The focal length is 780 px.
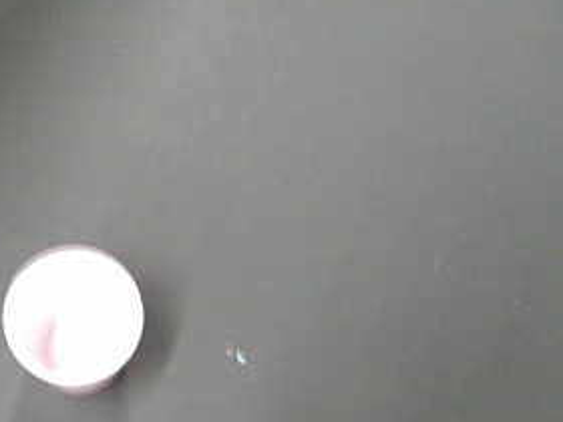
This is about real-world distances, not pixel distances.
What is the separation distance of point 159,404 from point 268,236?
0.468 feet

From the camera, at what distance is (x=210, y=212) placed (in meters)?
0.555

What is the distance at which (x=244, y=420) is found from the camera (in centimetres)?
49.9

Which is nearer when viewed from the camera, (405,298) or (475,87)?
(405,298)

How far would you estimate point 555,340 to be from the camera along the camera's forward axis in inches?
22.37

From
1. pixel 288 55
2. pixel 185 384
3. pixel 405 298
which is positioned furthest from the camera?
pixel 288 55

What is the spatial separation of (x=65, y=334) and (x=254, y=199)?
0.166 meters

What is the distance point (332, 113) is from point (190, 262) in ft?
0.541

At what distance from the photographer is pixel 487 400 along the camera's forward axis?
0.539 meters

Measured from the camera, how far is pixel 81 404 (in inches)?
19.00

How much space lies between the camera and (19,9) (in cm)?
59.0

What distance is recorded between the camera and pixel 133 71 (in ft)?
1.931

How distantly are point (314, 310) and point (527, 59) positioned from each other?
29.3 centimetres

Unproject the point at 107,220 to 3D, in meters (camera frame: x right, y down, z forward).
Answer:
(-0.120, 0.007, 0.537)

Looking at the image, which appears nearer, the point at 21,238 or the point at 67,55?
the point at 21,238

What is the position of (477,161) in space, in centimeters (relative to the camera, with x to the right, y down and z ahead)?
(15.1, -3.6, 61.8)

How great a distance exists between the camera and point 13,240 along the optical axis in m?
0.518

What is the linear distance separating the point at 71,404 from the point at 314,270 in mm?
191

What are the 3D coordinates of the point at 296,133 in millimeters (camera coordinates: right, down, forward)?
(11, -56, 595)

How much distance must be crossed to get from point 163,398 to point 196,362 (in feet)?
0.106

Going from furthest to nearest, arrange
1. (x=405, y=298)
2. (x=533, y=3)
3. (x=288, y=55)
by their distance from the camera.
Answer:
1. (x=533, y=3)
2. (x=288, y=55)
3. (x=405, y=298)

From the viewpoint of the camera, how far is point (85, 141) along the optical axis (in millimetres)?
558

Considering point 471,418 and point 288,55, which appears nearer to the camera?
point 471,418
